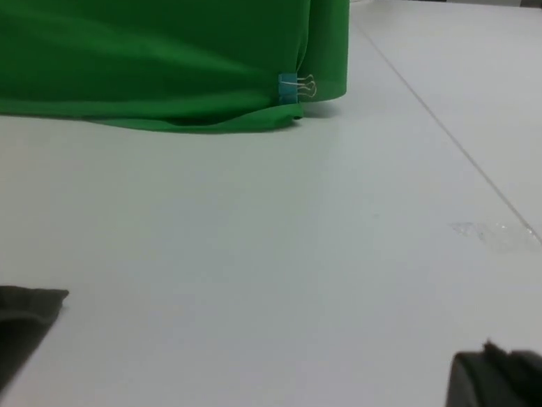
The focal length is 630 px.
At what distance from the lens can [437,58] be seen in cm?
95.1

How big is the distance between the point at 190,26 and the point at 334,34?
155mm

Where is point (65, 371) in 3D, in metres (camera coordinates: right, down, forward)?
(-0.112, 0.091, 0.339)

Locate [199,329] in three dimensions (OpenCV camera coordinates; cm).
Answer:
(-4.3, 7.6, 37.9)

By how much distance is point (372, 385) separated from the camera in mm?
347

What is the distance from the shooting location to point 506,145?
0.672 meters

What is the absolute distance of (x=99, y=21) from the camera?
2.017 ft

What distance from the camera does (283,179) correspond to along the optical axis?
0.561 meters

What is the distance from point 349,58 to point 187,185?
0.466 m

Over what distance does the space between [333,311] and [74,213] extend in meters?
0.215

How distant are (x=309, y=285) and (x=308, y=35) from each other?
0.332 metres

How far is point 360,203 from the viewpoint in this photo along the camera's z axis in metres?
0.533

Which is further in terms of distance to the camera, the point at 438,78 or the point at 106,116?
the point at 438,78

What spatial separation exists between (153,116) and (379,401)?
1.339 feet

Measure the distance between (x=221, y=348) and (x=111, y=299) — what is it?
82 mm

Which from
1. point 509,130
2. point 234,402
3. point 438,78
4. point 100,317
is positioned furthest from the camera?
point 438,78

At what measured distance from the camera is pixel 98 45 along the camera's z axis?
24.37 inches

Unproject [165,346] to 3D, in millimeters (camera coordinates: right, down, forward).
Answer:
(-61, 83, 363)

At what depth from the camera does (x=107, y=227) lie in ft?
1.539

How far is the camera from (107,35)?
0.619 meters

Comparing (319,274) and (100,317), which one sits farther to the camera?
(319,274)

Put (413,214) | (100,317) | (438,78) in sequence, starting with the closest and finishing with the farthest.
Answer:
(100,317), (413,214), (438,78)

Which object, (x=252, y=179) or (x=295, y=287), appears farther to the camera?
(x=252, y=179)
